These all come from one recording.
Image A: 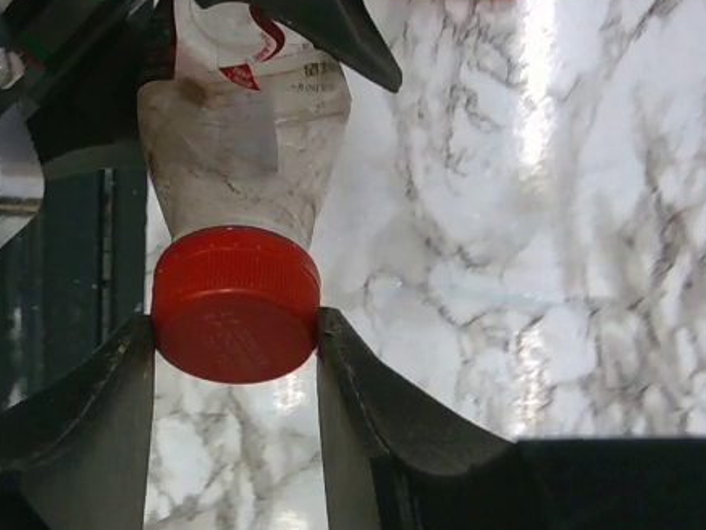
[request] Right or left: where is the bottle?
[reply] Left.
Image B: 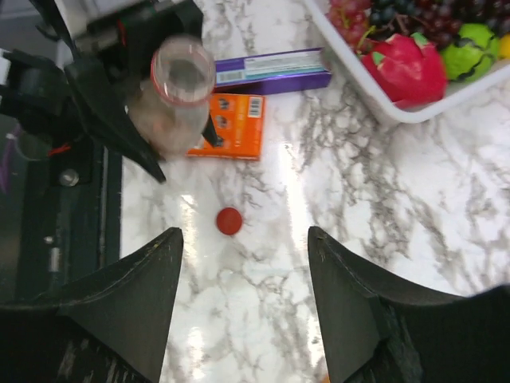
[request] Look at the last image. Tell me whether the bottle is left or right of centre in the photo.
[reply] Left.
